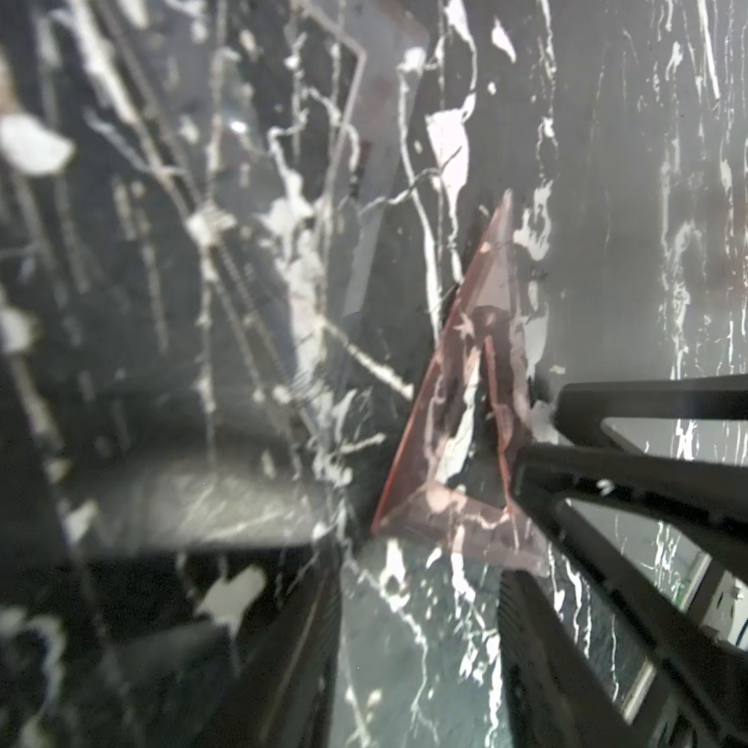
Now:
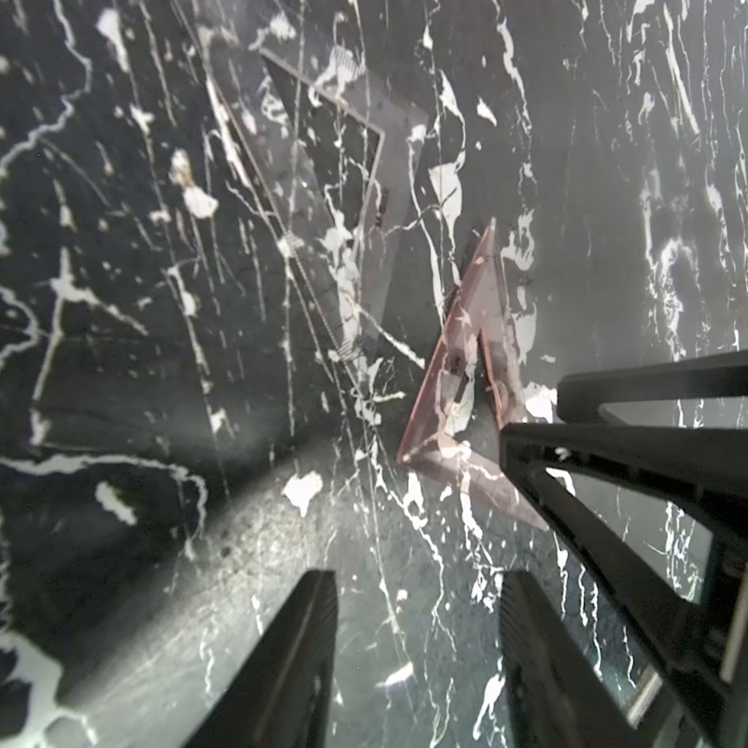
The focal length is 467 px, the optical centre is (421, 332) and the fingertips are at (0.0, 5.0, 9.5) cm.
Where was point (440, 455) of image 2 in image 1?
[429, 511]
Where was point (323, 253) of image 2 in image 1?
[267, 238]
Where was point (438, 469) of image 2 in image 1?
[425, 530]
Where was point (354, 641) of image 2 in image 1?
out of view
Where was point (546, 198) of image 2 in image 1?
[567, 166]
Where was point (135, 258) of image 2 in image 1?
out of view
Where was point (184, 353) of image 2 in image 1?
[7, 419]
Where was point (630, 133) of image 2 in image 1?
[656, 90]
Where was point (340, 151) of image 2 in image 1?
[296, 75]
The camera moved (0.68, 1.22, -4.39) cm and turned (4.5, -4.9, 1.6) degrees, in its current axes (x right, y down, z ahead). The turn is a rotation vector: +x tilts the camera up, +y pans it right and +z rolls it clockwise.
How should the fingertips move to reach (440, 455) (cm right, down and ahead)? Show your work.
Match in image 1: (429, 511)
Lens distortion: small
Corrected for the turn = (429, 511) rotated by (-4.5, 4.9, -1.6) degrees = (476, 555)
Disparity in y = 555 - 455 = 100 px
Pixels from centre = 555 - 332 = 223 px
Depth = (focal length × move down - pixels from centre × move ahead) / disparity = (467 × 1.22 - 223 × (-4.39)) / 100 = (569.74 - (-978.97)) / 100 = 1548.71 / 100 = 15.5 cm
Right of the camera ≈ 0.6 cm
Down from the camera ≈ 3.8 cm
From the fingertips = (right, down, depth) - fingertips = (0.6, 3.8, 15.5) - (0.0, 5.0, 9.5) = (0.6, -1.2, 6.0) cm
Would the fingertips close on that exact spot? no
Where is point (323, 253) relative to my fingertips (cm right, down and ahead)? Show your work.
Match in image 1: (267, 238)
Lens distortion: small
Corrected for the turn = (267, 238) rotated by (-4.5, 4.9, -1.6) degrees = (310, 281)
Disparity in y = 281 - 253 = 28 px
Pixels from centre = 281 - 332 = -51 px
Depth = (focal length × move down - pixels from centre × move ahead) / disparity = (467 × 1.22 - (-51) × (-4.39)) / 28 = (569.74 - 223.89) / 28 = 345.85 / 28 = 12.4 cm
Right of the camera = (x - centre x) × depth / focal length = (323 - 421) × 12.4 / 467 = -2.6 cm
Down from the camera = (y - centre y) × depth / focal length = (253 - 332) × 12.4 / 467 = -2.1 cm
From the fingertips = (right, down, depth) - fingertips = (-2.6, -2.1, 12.4) - (0.0, 5.0, 9.5) = (-2.6, -7.1, 2.9) cm
Would the fingertips close on that exact spot? no
